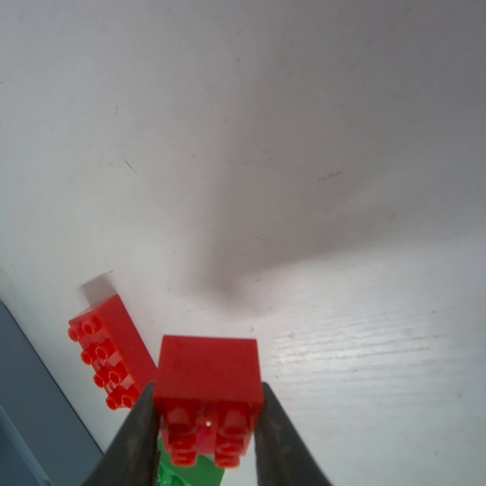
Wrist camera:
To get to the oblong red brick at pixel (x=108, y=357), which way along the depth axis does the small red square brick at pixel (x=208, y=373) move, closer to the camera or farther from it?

farther

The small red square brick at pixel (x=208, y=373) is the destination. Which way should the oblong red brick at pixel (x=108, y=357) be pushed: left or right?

right

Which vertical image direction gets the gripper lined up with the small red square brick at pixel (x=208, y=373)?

up

